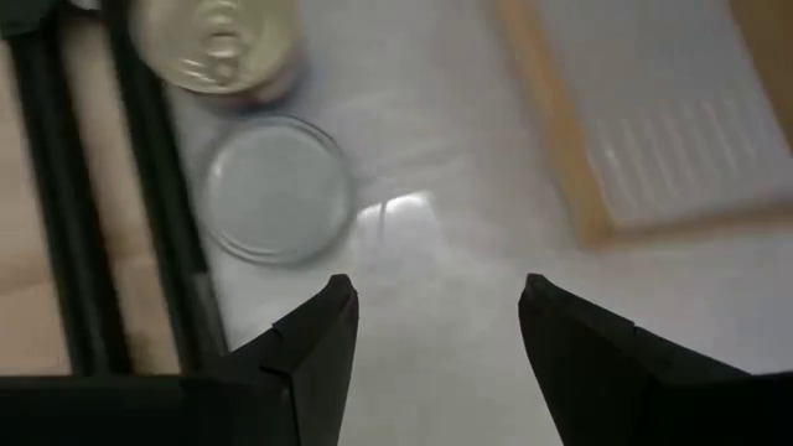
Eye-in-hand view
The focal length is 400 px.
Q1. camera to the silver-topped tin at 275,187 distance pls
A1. 26.1 cm.

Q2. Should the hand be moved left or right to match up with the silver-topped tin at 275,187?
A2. Left.

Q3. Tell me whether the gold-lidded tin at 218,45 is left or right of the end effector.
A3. Left.

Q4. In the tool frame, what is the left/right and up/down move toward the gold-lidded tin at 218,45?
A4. 11.5 cm left / 7.5 cm up.

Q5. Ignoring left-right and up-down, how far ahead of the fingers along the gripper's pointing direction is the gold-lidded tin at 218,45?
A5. 15.3 cm.

